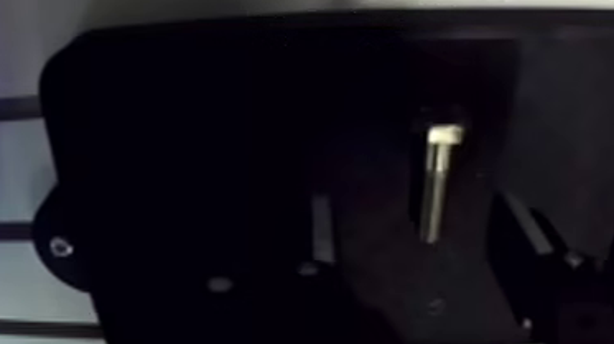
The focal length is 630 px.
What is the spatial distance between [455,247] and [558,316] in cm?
10.9

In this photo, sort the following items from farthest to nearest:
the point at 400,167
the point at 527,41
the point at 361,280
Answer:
the point at 361,280 → the point at 400,167 → the point at 527,41

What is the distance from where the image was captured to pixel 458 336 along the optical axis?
0.237m

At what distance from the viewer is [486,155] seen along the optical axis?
0.658 feet

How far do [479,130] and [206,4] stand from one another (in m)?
0.094

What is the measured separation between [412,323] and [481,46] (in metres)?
0.108

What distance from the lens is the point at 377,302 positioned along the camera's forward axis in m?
0.228

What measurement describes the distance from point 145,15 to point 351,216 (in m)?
0.094

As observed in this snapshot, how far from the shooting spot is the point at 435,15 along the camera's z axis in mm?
181

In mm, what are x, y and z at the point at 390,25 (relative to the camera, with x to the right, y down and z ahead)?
(24, -42, 177)

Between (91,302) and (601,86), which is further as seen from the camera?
(91,302)

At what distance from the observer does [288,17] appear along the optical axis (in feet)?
0.601

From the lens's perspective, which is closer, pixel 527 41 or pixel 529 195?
pixel 527 41

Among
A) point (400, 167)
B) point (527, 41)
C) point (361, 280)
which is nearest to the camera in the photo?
point (527, 41)

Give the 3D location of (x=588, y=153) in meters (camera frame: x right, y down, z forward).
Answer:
(0.096, -0.006, 0.200)

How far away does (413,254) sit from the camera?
21.8cm

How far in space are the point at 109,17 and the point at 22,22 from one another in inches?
1.23

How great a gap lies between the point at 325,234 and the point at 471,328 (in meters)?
0.108

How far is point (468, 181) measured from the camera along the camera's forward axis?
0.205 meters

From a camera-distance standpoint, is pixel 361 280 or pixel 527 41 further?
pixel 361 280

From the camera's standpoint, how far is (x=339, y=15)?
0.599 ft

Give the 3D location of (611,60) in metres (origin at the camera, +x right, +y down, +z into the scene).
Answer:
(0.098, -0.036, 0.184)

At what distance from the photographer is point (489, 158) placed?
201mm
